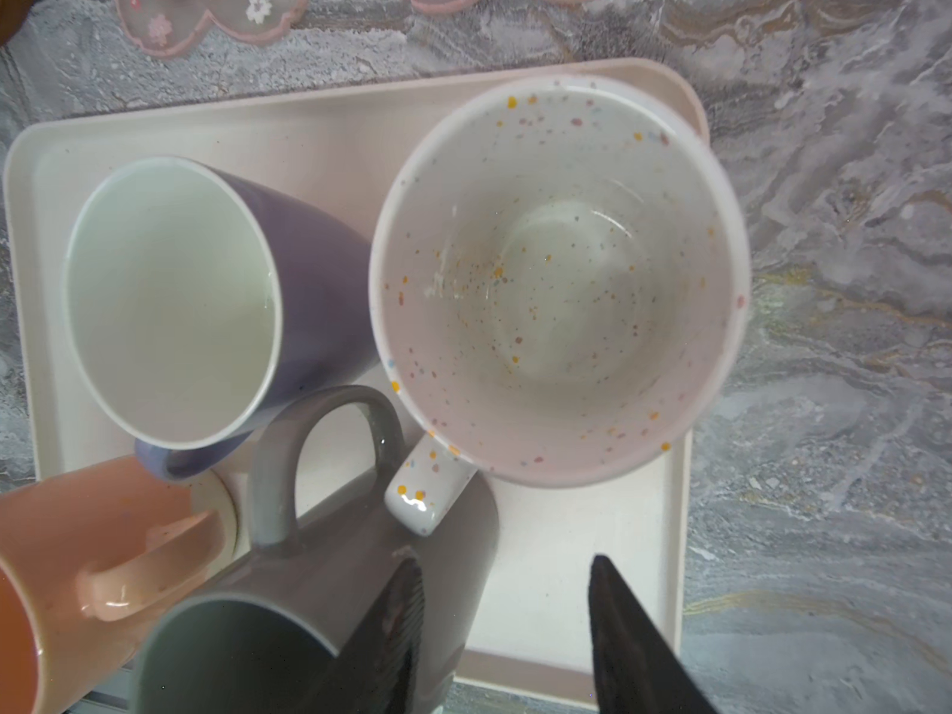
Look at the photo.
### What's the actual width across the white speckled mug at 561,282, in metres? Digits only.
0.089

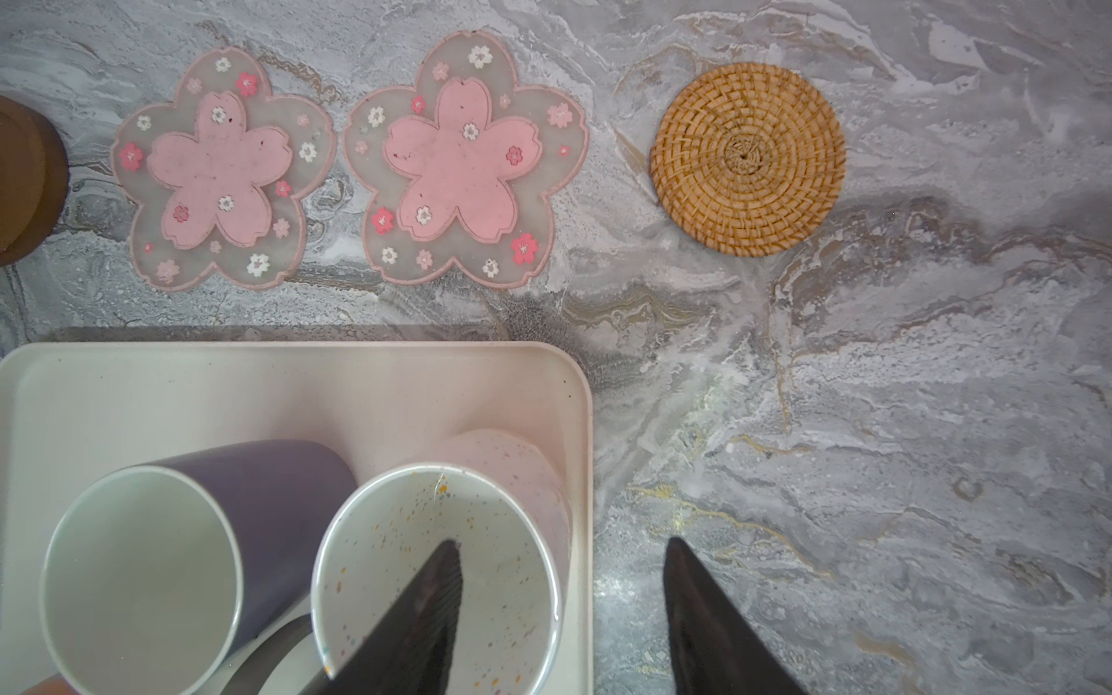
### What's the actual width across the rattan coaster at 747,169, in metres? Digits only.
0.107

